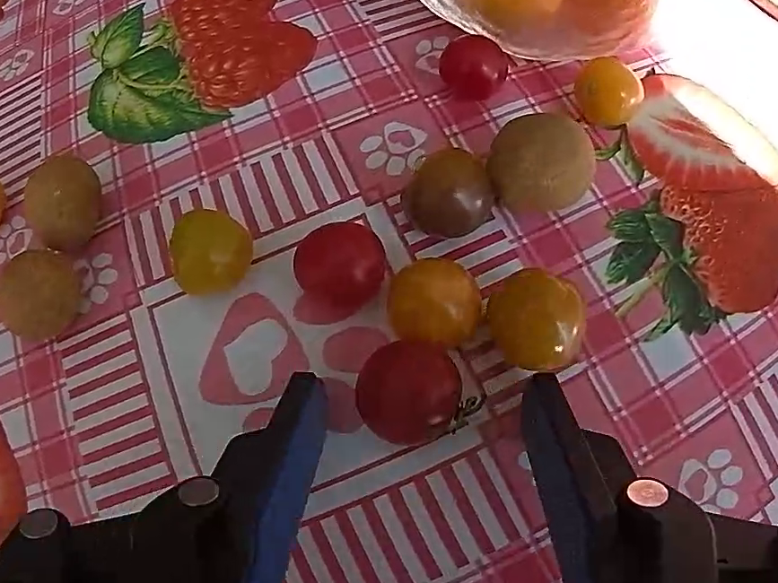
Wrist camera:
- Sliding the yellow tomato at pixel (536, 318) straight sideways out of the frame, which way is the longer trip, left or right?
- Left
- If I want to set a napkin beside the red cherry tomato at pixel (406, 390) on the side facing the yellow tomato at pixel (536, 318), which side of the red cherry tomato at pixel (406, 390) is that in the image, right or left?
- Right
